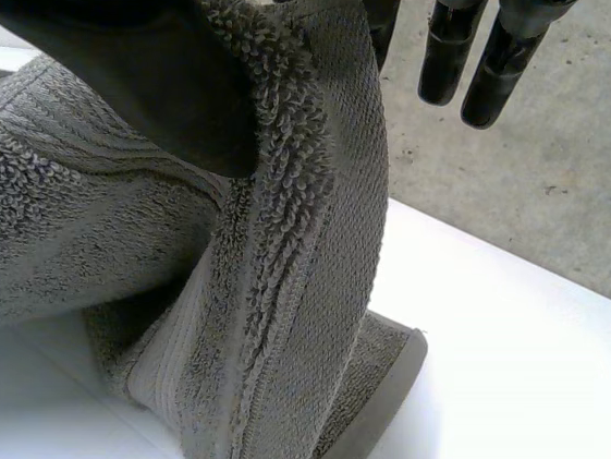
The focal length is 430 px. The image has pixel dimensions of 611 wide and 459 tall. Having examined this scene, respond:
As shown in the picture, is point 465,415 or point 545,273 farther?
point 545,273

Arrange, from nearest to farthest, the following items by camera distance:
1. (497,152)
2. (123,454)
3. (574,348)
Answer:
1. (123,454)
2. (574,348)
3. (497,152)

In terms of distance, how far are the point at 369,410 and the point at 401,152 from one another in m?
0.475

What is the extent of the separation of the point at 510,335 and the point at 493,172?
247mm

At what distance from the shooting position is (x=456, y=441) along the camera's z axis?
0.340 meters

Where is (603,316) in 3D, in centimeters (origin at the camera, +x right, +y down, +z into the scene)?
(38.1, 11.1, 54.1)

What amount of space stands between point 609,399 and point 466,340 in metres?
0.143

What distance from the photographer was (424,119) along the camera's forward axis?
24.92 inches

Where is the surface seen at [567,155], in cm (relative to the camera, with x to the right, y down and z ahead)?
(35.0, -9.9, 56.1)

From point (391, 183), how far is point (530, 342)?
314mm

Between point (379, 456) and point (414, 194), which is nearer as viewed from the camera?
point (379, 456)

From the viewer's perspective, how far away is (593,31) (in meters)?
0.514

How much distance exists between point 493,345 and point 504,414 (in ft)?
0.288

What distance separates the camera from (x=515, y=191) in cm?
60.3

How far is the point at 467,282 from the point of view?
532 millimetres

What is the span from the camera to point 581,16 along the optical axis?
0.515 m

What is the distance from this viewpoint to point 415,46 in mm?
611

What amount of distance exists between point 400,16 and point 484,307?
421 mm

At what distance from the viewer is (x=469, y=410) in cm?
36.9

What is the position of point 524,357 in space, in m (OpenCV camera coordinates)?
(0.227, 0.132, 0.442)

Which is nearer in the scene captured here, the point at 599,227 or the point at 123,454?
the point at 123,454

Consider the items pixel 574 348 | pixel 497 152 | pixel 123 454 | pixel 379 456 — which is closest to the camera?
pixel 123 454

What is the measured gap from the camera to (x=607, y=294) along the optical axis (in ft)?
1.917
